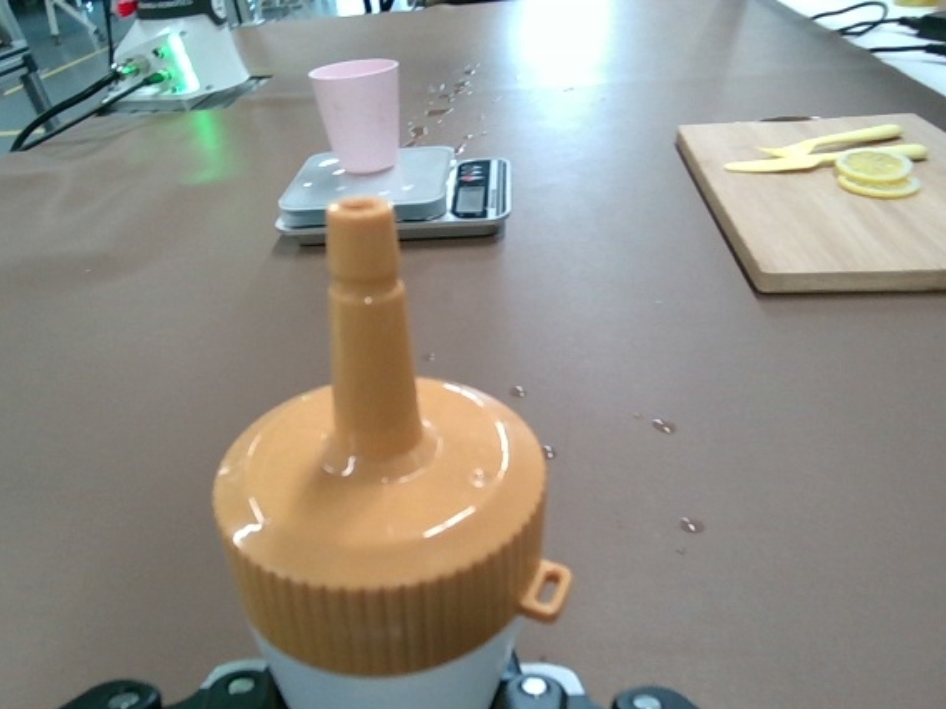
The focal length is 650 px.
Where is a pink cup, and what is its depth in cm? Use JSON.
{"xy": [357, 92], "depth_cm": 52.9}
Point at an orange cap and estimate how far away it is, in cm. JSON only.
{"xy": [378, 525], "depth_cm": 8.5}
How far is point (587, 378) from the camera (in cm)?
39.2
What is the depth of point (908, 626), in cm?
25.3
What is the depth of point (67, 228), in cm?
64.3
